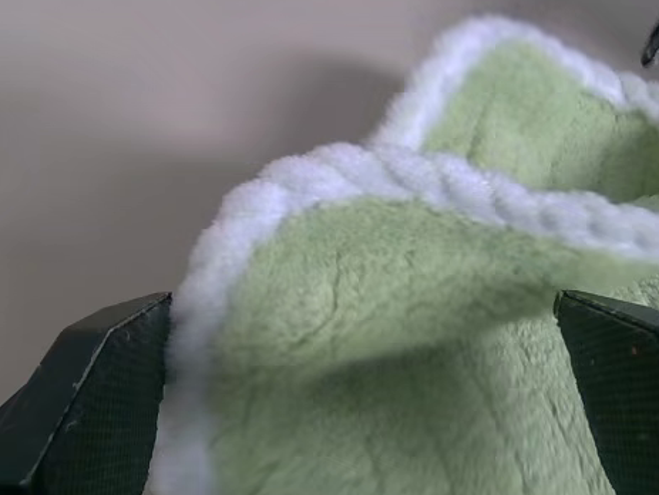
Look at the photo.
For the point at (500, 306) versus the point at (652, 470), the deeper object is the point at (500, 306).
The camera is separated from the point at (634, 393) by 3.1 inches.
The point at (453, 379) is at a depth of 4.2 inches.
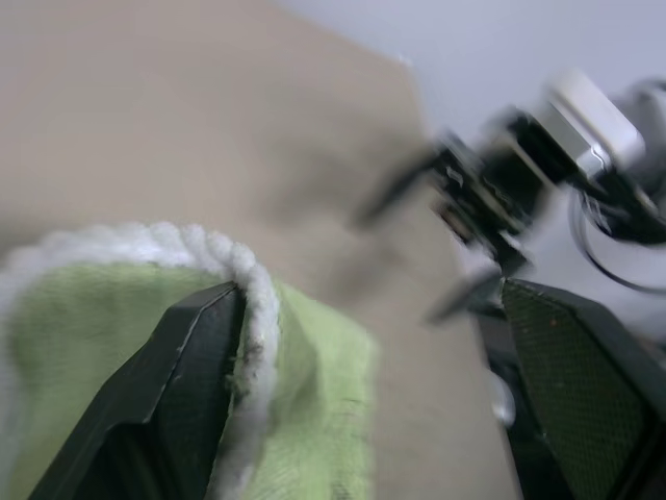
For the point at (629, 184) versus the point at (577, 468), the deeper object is the point at (629, 184).
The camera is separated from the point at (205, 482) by 2.8 inches.
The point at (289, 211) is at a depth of 11.5 inches.
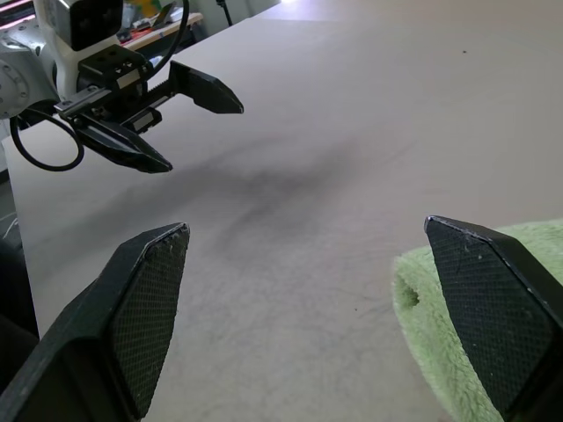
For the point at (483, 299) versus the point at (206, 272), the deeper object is the point at (206, 272).
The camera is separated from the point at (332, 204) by 10.5 inches.
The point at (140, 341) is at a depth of 2.7 inches.
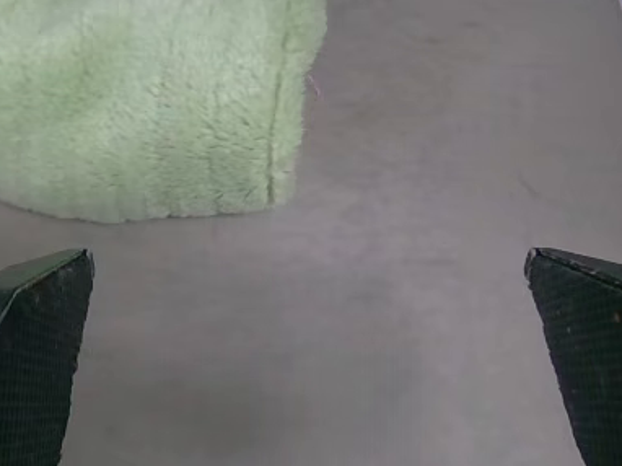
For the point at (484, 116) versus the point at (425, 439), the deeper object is the point at (484, 116).
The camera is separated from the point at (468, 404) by 6.4 inches.
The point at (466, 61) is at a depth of 8.8 inches.
